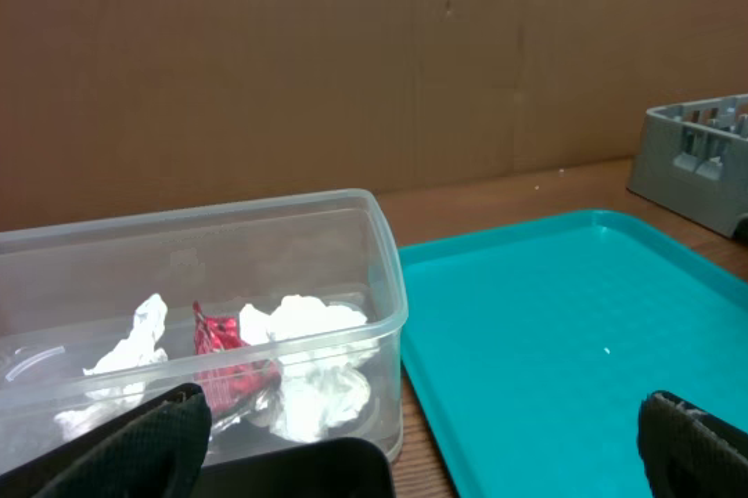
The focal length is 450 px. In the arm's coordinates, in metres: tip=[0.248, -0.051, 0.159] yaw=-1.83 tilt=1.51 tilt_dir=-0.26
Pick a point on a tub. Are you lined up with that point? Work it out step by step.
Tub: pixel (328, 228)
Where the gripper would land, going straight down: below the image
Gap right in the image ≈ -0.082 m
Gap up in the image ≈ 0.262 m
Image right, in the arm's axes = (cos(yaw), sin(yaw)) = (cos(-1.83), sin(-1.83)) = (-0.256, -0.967)
Image up, in the arm's axes = (-sin(yaw), cos(yaw)) = (0.967, -0.256)
Move = gap right × image right + gap up × image up = -0.082 × (-0.256, -0.967) + 0.262 × (0.967, -0.256) = (0.274, 0.012) m
Target = tip + move = (0.248, -0.051) + (0.274, 0.012) = (0.522, -0.039) m
Length of the move = √(0.274² + 0.012²) = 0.274 m
Lined up (within 0.02 m)? 0.274 ≥ 0.02, so no
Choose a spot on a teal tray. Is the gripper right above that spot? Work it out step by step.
Teal tray: pixel (536, 388)
Where the gripper would land, going straight down: below the image
Gap right in the image ≈ 0.073 m
Gap up in the image ≈ 0.159 m
Image right, in the arm's axes = (cos(yaw), sin(yaw)) = (cos(-1.83), sin(-1.83)) = (-0.256, -0.967)
Image up, in the arm's axes = (-sin(yaw), cos(yaw)) = (0.967, -0.256)
Move = gap right × image right + gap up × image up = 0.073 × (-0.256, -0.967) + 0.159 × (0.967, -0.256) = (0.135, -0.111) m
Target = tip + move = (0.248, -0.051) + (0.135, -0.111) = (0.383, -0.162) m
Length of the move = √(0.135² + (-0.111)²) = 0.175 m
Lined up (within 0.02 m)? 0.175 ≥ 0.02, so no
